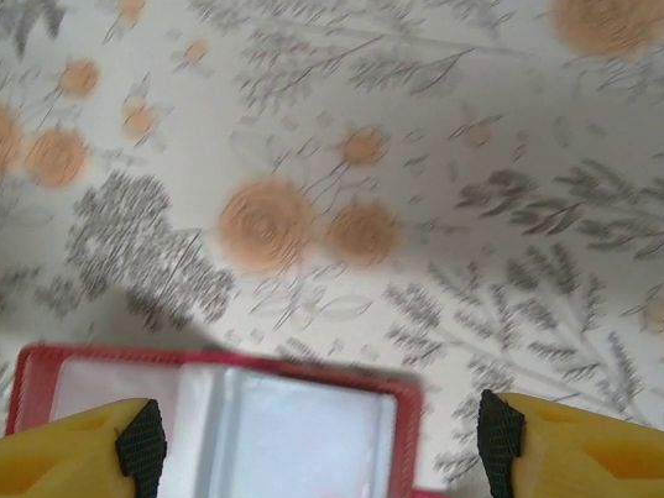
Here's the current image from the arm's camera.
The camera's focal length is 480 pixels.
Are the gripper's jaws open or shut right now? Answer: The gripper is open, with a wide gap between its two jaws.
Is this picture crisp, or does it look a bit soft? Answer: It looks rather soft and slightly blurry.
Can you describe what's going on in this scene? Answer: A gripper with yellow and black fingers is held over a surface covered in a pattern of grey leaves and orange flowers. Near the bottom lies a red-edged item with pale, shiny panels, partly cut off by the edge of the photo.
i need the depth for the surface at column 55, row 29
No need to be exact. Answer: 226 mm
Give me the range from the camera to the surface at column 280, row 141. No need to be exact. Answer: 212 mm
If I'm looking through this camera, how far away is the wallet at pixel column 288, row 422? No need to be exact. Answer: 192 mm
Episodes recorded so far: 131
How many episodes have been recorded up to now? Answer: 131 episodes
